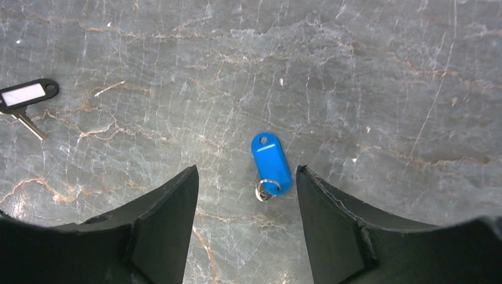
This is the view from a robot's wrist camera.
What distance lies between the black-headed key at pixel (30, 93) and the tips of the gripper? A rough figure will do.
Estimated at 22 cm.

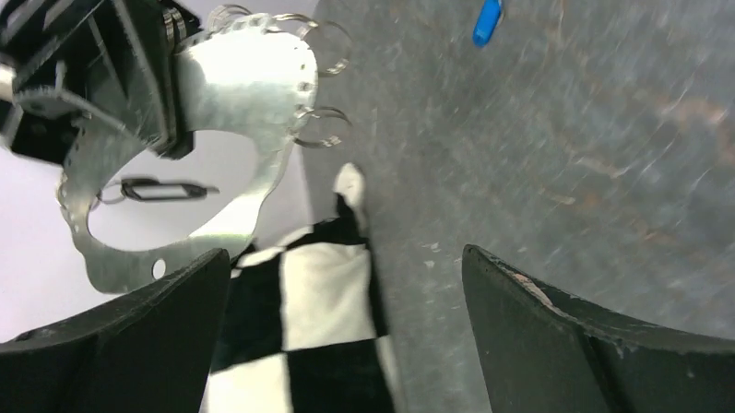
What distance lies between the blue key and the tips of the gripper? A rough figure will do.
Estimated at 34 cm.

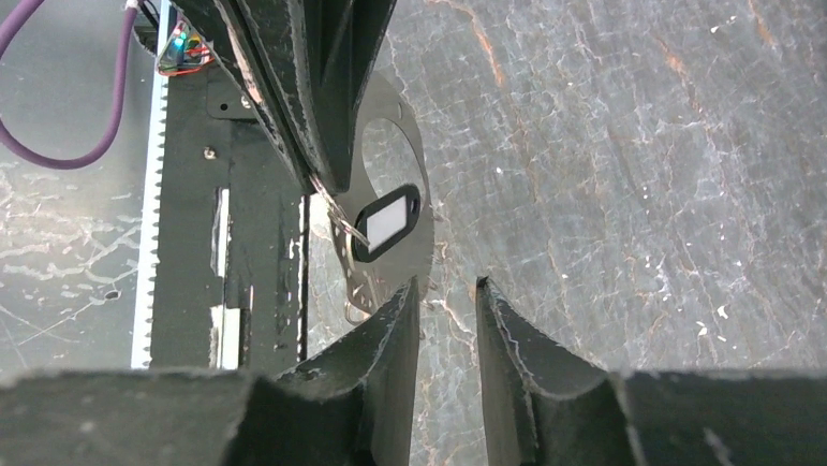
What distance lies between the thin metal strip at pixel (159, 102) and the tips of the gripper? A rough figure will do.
Estimated at 36 cm.

